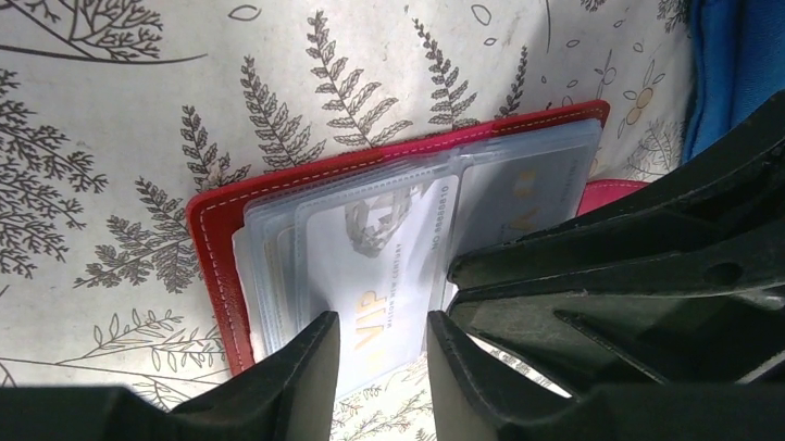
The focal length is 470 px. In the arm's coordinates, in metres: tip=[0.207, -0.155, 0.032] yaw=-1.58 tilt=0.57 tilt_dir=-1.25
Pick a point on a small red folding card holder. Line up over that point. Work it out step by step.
Small red folding card holder: pixel (216, 206)
Going straight down, the gripper lands at: (366, 292)
Error right in the picture ≈ -0.037 m
Error up in the picture ≈ 0.043 m
Picture right, in the arm's axes = (cos(yaw), sin(yaw)) = (cos(-1.58), sin(-1.58)) = (-0.009, -1.000)
Picture up, in the arm's axes = (-sin(yaw), cos(yaw)) = (1.000, -0.009)
Move = error right × picture right + error up × picture up = -0.037 × (-0.009, -1.000) + 0.043 × (1.000, -0.009) = (0.043, 0.037) m
Goal = tip + move = (0.207, -0.155) + (0.043, 0.037) = (0.250, -0.118) m
Length of the move = √(0.043² + 0.037²) = 0.057 m
Lined up before the move (within 0.02 m)? 0.057 ≥ 0.02, so no
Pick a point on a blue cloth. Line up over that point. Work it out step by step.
Blue cloth: pixel (770, 33)
Going straight down, the gripper lands at: (366, 292)
Error right in the picture ≈ 0.163 m
Error up in the picture ≈ 0.064 m
Picture right, in the arm's axes = (cos(yaw), sin(yaw)) = (cos(-1.58), sin(-1.58)) = (-0.009, -1.000)
Picture up, in the arm's axes = (-sin(yaw), cos(yaw)) = (1.000, -0.009)
Move = error right × picture right + error up × picture up = 0.163 × (-0.009, -1.000) + 0.064 × (1.000, -0.009) = (0.063, -0.164) m
Goal = tip + move = (0.207, -0.155) + (0.063, -0.164) = (0.270, -0.319) m
Length of the move = √(0.063² + (-0.164)²) = 0.176 m
Lined up before the move (within 0.02 m)? 0.176 ≥ 0.02, so no
